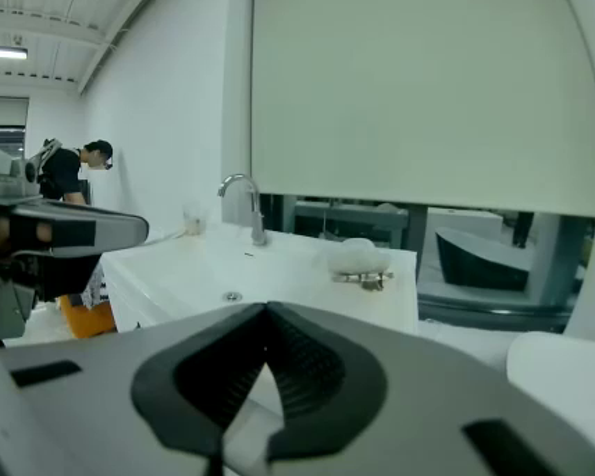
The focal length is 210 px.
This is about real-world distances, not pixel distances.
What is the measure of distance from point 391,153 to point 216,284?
2.489 feet

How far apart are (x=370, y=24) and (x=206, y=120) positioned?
0.848m

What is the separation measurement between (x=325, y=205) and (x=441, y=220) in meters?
0.825

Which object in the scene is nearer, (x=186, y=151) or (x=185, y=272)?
(x=185, y=272)

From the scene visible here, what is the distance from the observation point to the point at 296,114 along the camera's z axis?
81.0 cm

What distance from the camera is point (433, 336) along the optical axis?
2.622ft

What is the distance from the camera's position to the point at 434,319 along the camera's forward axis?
0.880m

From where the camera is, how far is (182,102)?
0.861 metres

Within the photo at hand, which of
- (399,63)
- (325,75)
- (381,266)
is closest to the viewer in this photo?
(381,266)

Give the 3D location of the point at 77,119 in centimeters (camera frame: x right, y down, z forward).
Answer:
(-386.0, -191.7, 204.7)

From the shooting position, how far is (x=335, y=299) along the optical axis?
0.490 meters

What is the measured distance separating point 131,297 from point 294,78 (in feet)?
3.475

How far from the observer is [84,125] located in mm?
2097

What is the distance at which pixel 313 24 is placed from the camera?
0.641 meters

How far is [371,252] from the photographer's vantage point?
0.527 meters

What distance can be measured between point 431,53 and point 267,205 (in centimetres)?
105.0

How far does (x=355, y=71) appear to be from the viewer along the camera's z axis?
655mm

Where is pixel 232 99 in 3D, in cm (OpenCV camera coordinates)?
(-29.3, -64.4, 80.4)

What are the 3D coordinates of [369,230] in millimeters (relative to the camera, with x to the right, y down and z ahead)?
(471, -42, 1373)

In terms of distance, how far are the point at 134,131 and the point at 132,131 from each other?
0.031 m

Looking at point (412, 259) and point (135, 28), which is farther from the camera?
point (135, 28)

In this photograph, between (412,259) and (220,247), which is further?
(220,247)

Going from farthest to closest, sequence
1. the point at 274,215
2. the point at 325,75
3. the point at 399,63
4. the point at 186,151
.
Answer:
the point at 274,215 → the point at 186,151 → the point at 325,75 → the point at 399,63
